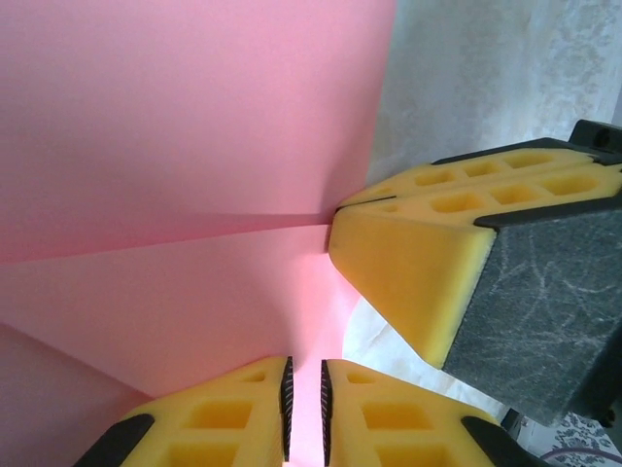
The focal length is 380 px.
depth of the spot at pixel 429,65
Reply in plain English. The camera is 0.122 m from the spot at pixel 429,65.
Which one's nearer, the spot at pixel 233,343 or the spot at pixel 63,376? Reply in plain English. The spot at pixel 63,376 is closer to the camera.
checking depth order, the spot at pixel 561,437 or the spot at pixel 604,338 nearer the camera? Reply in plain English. The spot at pixel 604,338 is nearer the lens.
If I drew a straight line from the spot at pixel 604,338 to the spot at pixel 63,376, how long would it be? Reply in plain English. That's roughly 0.103 m.
